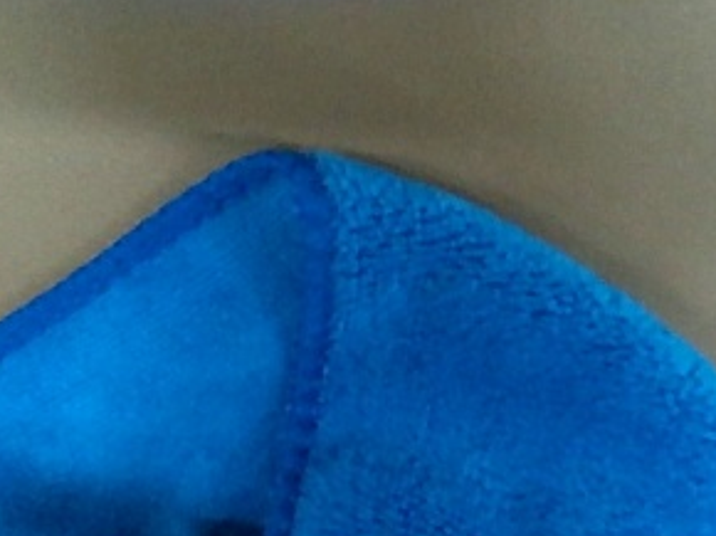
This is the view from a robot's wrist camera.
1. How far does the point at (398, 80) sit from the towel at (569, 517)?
69 millimetres
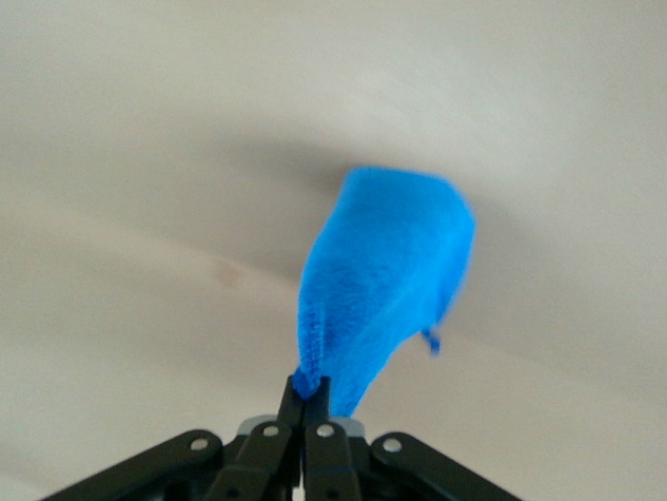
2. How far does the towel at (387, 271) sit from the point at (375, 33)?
249 millimetres
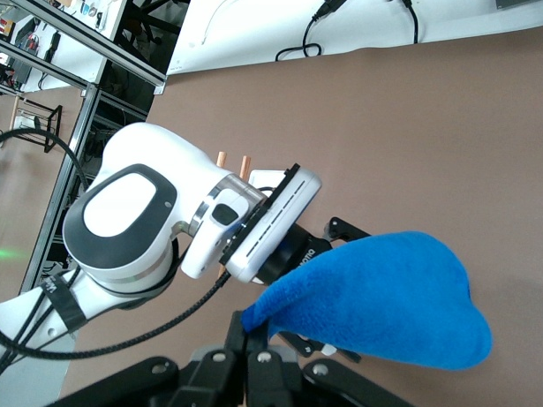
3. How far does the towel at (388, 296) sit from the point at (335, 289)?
34 millimetres
